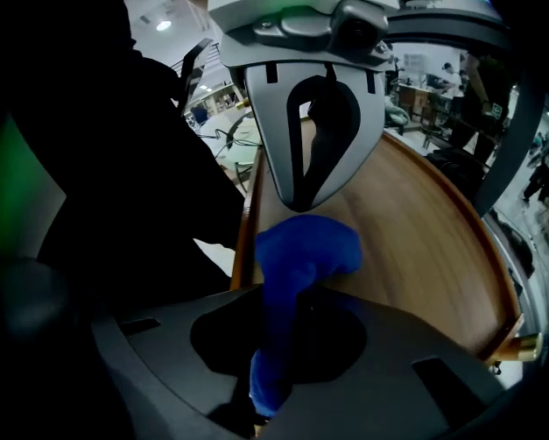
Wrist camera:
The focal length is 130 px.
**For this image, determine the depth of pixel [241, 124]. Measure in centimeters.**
90.3 cm.

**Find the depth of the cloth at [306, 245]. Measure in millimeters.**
95 mm.

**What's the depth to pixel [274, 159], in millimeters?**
81 mm.

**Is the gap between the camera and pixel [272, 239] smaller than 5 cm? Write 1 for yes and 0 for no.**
0

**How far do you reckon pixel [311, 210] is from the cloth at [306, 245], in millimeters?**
76 mm.

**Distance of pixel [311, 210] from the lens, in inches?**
6.3 in.

